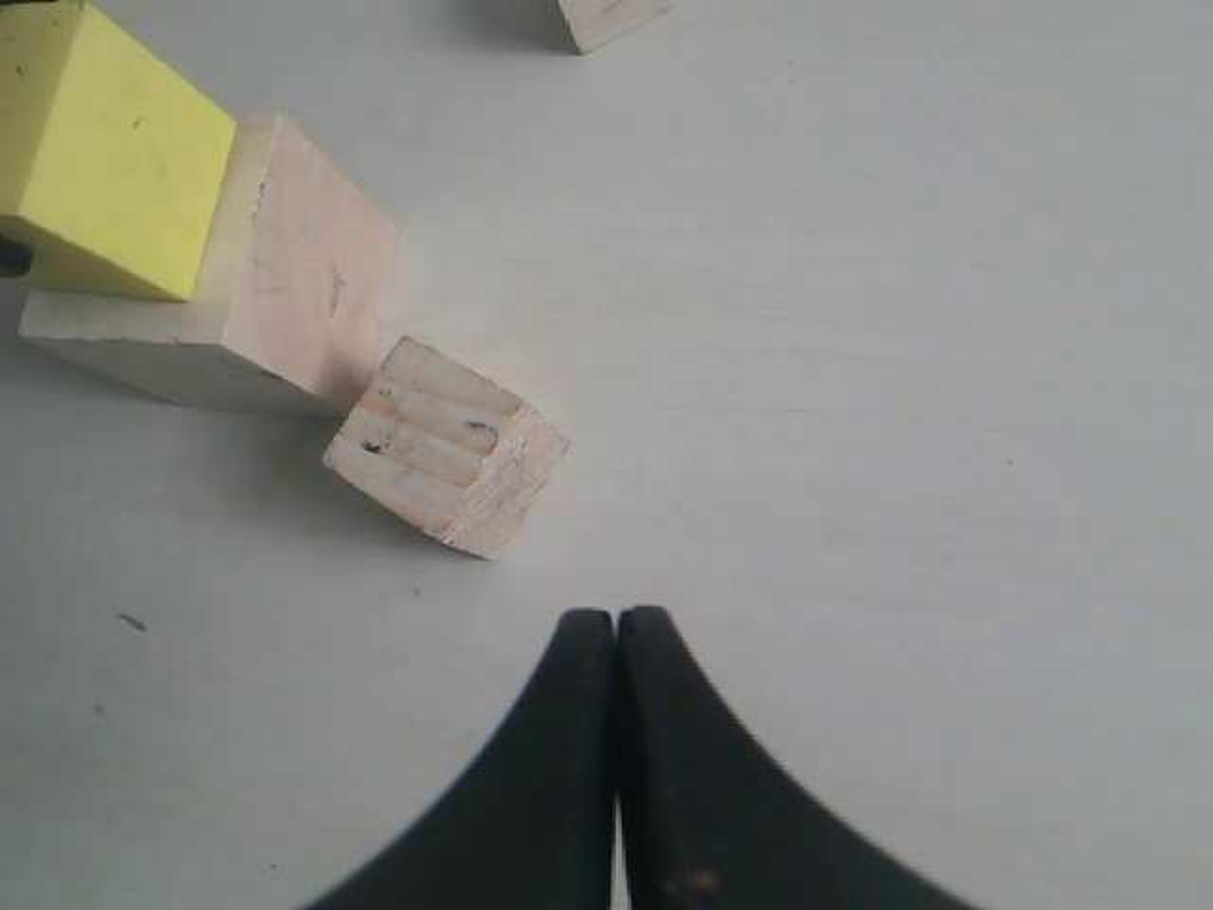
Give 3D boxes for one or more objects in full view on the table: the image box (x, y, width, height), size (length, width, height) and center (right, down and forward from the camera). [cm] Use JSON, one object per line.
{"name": "wooden block", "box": [324, 337, 245, 222], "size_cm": [5.2, 4.9, 5.1], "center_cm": [-4.9, 0.0, 31.1]}

